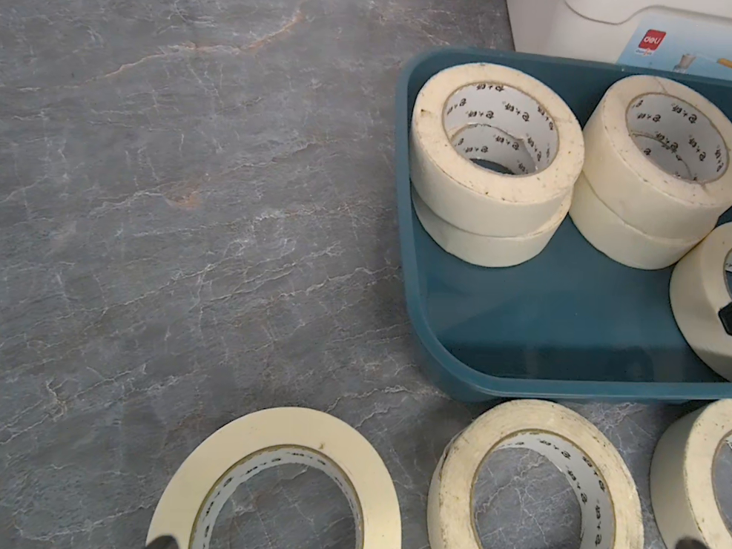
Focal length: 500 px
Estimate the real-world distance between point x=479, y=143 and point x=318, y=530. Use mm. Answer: 280 millimeters
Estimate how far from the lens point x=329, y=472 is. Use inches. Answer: 10.6 inches
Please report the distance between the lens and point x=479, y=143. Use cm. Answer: 38.8 centimeters
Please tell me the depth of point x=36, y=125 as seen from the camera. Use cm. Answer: 38.5 centimeters
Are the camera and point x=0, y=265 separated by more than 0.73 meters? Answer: nope
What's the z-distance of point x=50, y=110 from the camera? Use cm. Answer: 39.3 centimeters
